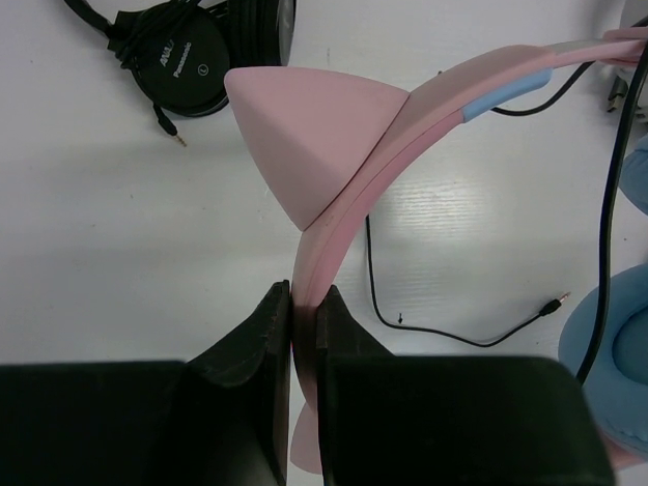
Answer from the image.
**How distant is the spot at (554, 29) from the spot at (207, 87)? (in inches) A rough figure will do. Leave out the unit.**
12

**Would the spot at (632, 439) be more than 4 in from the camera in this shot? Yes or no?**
yes

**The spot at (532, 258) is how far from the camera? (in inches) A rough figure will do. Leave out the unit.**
14

